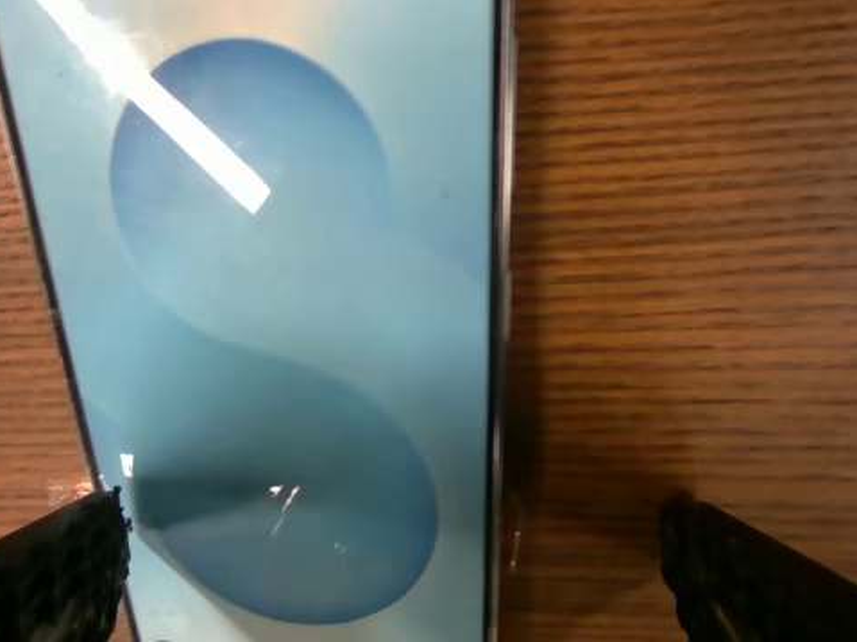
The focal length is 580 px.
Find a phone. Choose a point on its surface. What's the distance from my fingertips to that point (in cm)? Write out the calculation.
Where the fingertips would meet: at (401, 526), depth ~ 9.5 cm
Phone: at (260, 140), depth ~ 8.0 cm
Forward = object depth - fingertip depth = 8.0 - 9.5 = -1.5 cm
Right of the fingertips ~ -1.9 cm
Down from the fingertips ~ -5.9 cm
Distance = sqrt(forward**2 + right**2 + down**2) = sqrt((-1.5)**2 + (-1.9)**2 + (-5.9)**2) = 6.4 cm
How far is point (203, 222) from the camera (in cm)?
8.4
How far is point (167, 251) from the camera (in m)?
0.09
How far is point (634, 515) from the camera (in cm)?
9.9
